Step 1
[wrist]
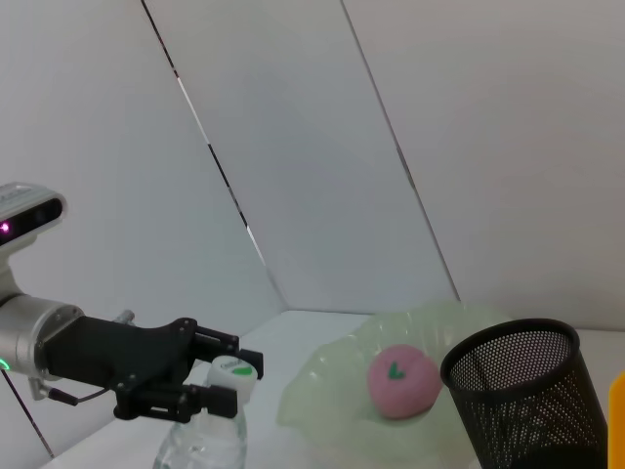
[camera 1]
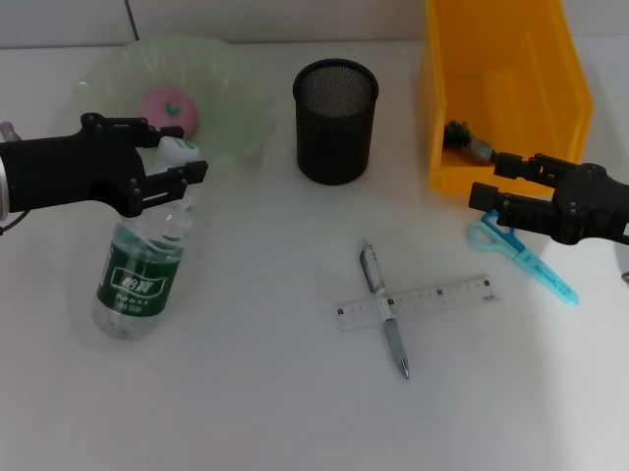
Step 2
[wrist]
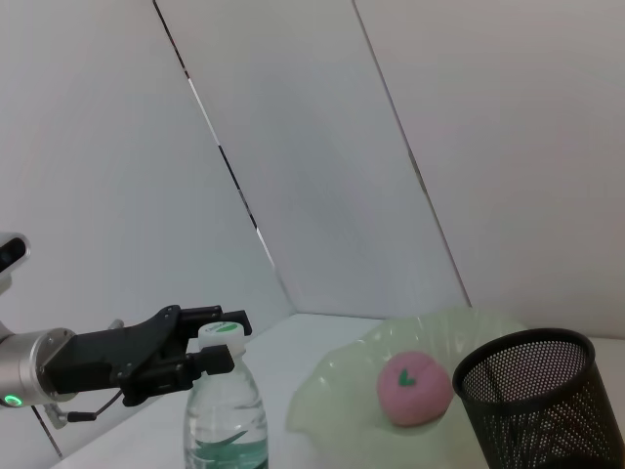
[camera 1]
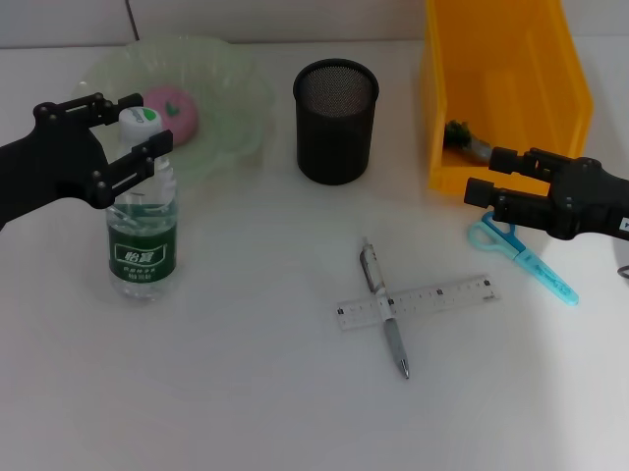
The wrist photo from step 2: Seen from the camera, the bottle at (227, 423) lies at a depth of 16.3 inches.
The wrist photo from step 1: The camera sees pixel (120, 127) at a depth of 34.4 inches.
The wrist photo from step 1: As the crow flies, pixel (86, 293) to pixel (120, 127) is 9.7 inches.
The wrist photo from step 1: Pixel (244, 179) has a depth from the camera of 35.8 inches.
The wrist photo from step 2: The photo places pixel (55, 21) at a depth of 32.5 inches.
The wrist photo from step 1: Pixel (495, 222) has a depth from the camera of 23.0 inches.
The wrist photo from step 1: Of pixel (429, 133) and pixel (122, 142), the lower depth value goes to pixel (429, 133).
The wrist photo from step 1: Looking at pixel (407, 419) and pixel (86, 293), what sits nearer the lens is pixel (407, 419).
